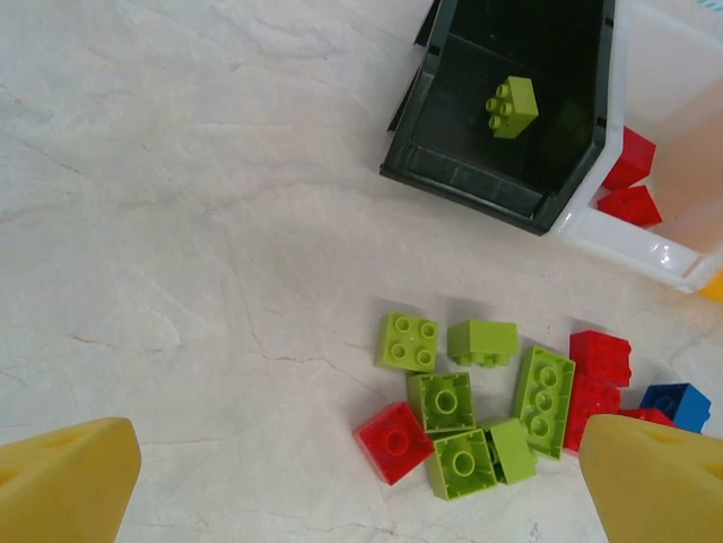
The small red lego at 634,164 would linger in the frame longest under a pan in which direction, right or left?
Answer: Right.
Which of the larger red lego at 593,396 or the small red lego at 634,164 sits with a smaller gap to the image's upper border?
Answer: The small red lego.
